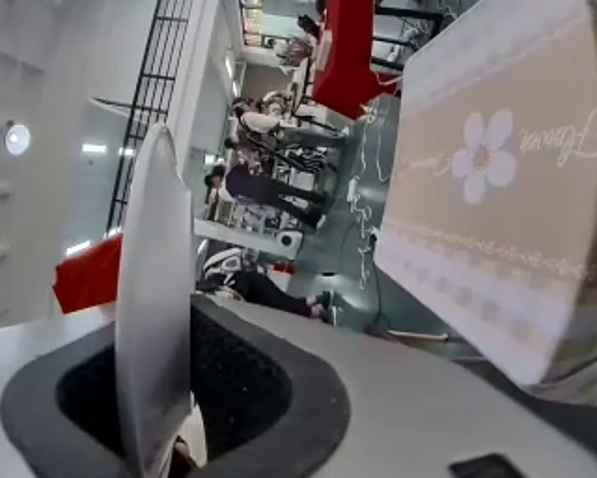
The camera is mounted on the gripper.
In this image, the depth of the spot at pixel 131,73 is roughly 4.14 meters.
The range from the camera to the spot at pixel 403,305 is 1.95 meters.
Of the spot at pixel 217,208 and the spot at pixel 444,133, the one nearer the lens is the spot at pixel 444,133.
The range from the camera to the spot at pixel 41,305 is 5.10 meters.
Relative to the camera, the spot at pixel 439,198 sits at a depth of 0.65 meters.
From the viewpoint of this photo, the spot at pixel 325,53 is 1.53 meters away.
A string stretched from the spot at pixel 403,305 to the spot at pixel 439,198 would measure 1.43 meters.
